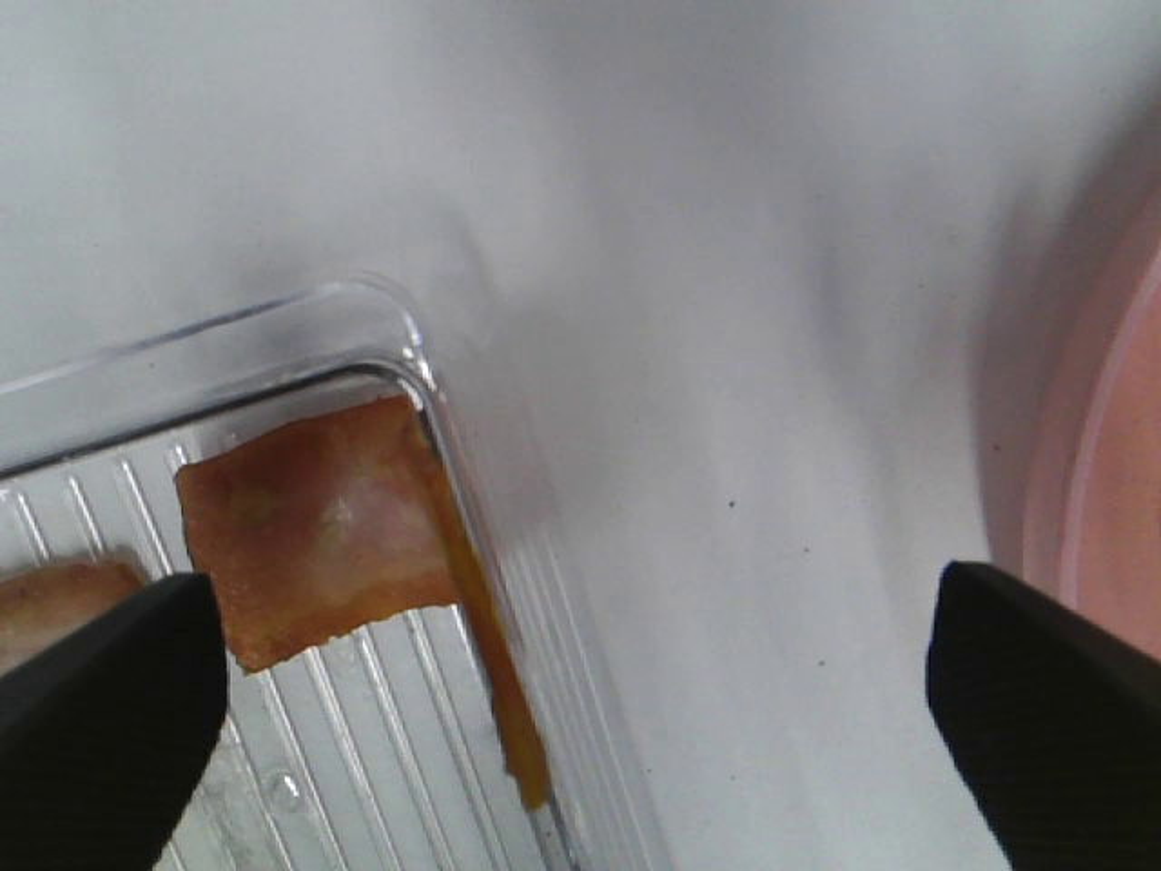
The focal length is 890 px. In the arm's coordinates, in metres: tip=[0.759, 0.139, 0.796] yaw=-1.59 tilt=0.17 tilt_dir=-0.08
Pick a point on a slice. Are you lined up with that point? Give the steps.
Slice: pixel (46, 603)
Spot straight below the gripper: (568, 491)
Error right in the picture ~ -0.102 m
Error up in the picture ~ -0.023 m
Picture right, in the arm's axes = (cos(yaw), sin(yaw)) = (cos(-1.59), sin(-1.59)) = (-0.019, -1.000)
Picture up, in the arm's axes = (-sin(yaw), cos(yaw)) = (1.000, -0.019)
Move = error right * picture right + error up * picture up = -0.102 * (-0.019, -1.000) + (-0.023) * (1.000, -0.019) = (-0.021, 0.102) m
New position = tip + move = (0.759, 0.139) + (-0.021, 0.102) = (0.738, 0.241) m
Length of the move = sqrt((-0.021)**2 + 0.102**2) = 0.104 m
Lined up (within 0.02 m)? 0.104 >= 0.02, so no
